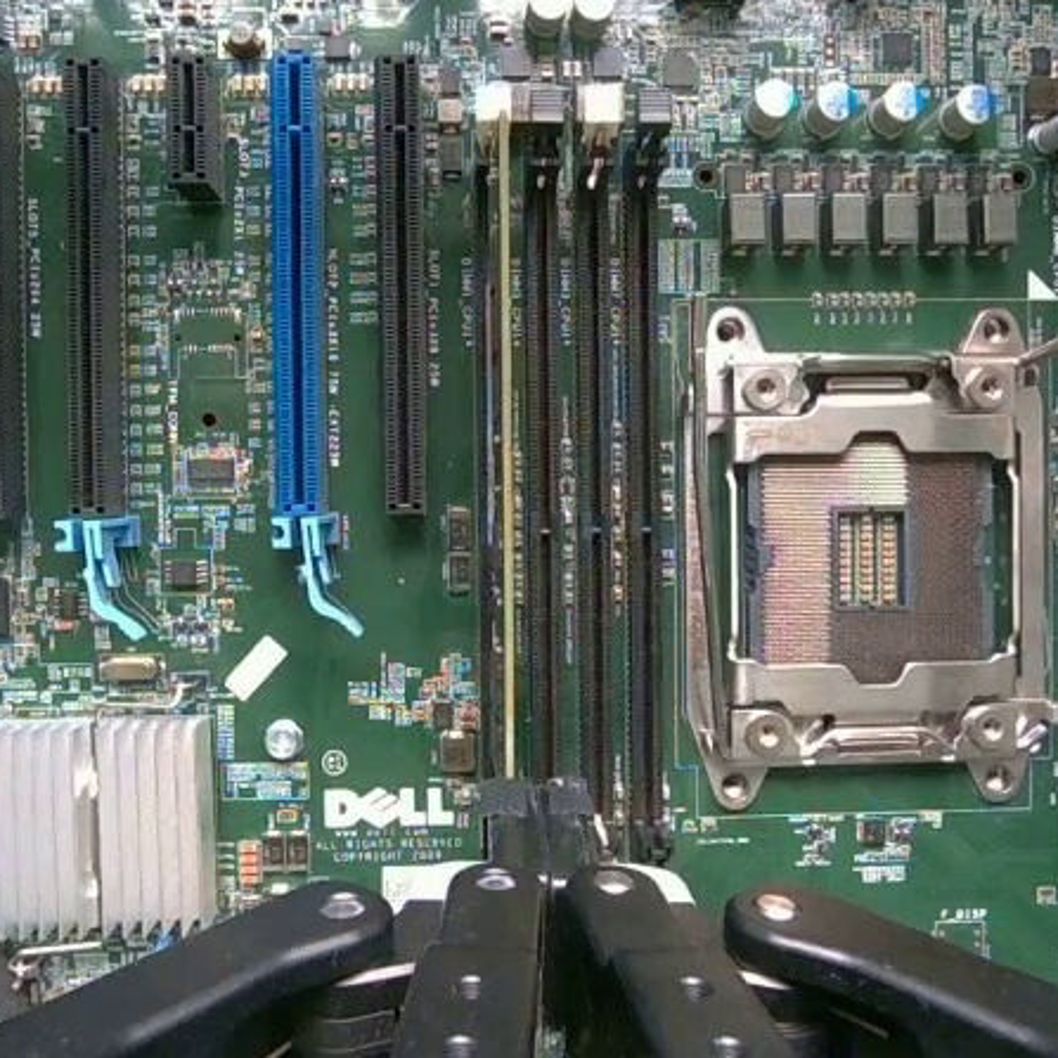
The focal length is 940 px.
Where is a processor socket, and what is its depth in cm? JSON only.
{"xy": [872, 600], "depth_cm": 19.1}
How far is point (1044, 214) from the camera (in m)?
0.194
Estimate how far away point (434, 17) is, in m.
0.190
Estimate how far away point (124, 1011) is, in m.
0.081
